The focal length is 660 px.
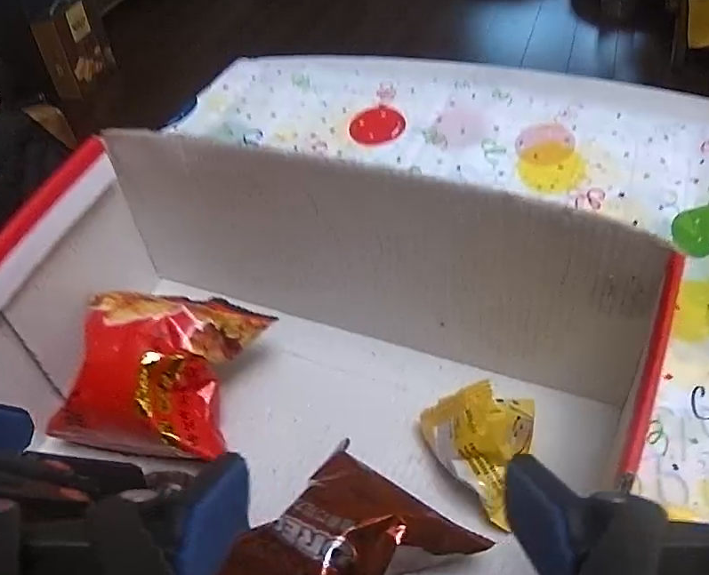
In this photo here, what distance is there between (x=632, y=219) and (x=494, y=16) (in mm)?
1983

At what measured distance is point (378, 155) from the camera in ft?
1.455

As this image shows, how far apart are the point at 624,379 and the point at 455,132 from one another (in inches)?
9.27

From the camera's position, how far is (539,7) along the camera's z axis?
2150mm

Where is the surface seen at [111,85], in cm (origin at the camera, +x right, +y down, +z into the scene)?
(-84.2, -70.1, 212.0)

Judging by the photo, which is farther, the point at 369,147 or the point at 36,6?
the point at 36,6

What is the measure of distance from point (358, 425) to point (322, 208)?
0.334 feet

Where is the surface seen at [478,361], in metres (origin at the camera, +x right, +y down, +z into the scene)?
(0.059, 0.035, 0.314)

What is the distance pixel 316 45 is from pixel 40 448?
199.4cm

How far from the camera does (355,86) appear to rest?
1.671ft

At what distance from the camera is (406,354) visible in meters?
0.330

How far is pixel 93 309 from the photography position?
0.294m

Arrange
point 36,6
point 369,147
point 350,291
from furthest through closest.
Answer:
point 36,6 > point 369,147 > point 350,291

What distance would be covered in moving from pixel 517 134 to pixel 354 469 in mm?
289

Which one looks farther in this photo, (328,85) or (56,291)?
(328,85)

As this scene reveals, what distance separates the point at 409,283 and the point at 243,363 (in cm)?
10.1

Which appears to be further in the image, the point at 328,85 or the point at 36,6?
the point at 36,6

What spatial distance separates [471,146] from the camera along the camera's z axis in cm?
43.9

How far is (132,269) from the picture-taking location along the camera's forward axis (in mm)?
364

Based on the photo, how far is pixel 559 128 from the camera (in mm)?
443

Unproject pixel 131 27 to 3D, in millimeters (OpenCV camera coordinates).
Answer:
(-909, -1060, 2446)

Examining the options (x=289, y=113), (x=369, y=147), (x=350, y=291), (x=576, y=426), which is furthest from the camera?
(x=289, y=113)

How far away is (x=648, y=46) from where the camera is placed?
189.4cm
